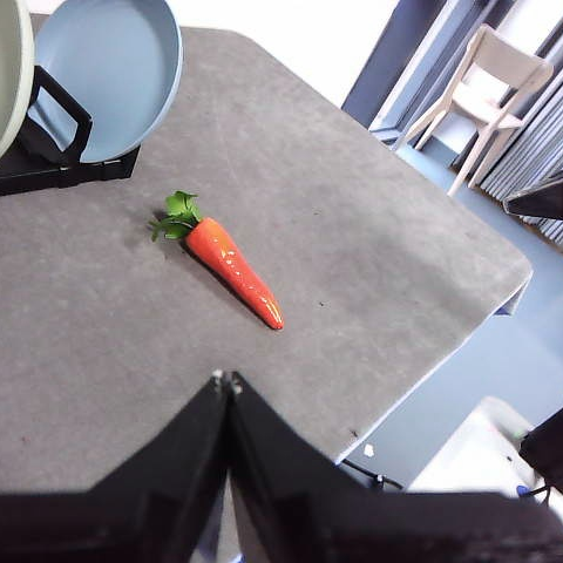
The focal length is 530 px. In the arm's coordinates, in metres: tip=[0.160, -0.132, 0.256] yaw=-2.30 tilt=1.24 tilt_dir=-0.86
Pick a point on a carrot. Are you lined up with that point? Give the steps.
Carrot: pixel (203, 235)
Where the gripper would land if lowered straight down: below the picture
Error right in the picture ≈ 0.054 m
Error up in the picture ≈ 0.381 m
Picture right, in the arm's axes = (cos(yaw), sin(yaw)) = (cos(-2.30), sin(-2.30)) = (-0.666, -0.746)
Picture up, in the arm's axes = (-sin(yaw), cos(yaw)) = (0.746, -0.666)
Move = error right × picture right + error up × picture up = 0.054 × (-0.666, -0.746) + 0.381 × (0.746, -0.666) = (0.248, -0.294) m
Goal = tip + move = (0.160, -0.132) + (0.248, -0.294) = (0.408, -0.426) m
Length of the move = √(0.248² + (-0.294)²) = 0.385 m
Lined up (within 0.02 m)? 0.385 ≥ 0.02, so no
